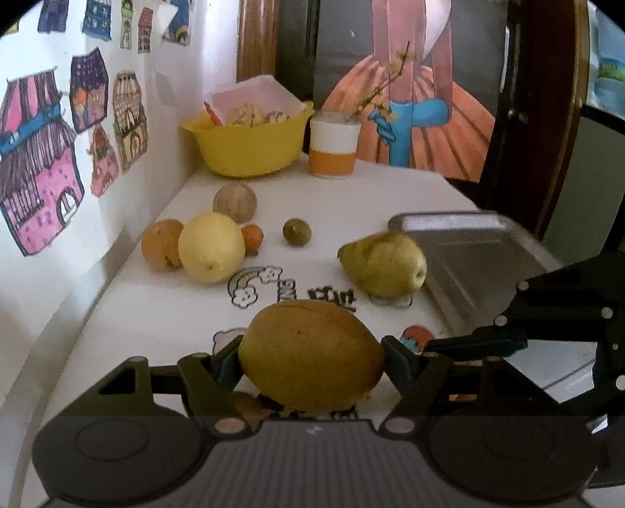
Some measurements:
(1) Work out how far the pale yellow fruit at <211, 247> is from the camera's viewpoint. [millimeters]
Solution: 202 millimeters, roughly.
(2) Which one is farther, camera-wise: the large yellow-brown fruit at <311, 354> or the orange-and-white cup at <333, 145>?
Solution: The more distant is the orange-and-white cup.
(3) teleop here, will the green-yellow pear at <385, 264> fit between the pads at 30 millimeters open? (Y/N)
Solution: N
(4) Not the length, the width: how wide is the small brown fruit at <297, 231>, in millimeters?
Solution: About 28 millimeters.
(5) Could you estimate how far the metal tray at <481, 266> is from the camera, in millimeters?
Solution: Maybe 274 millimeters.
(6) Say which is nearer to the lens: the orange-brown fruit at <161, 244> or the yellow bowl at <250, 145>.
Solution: The orange-brown fruit is closer.
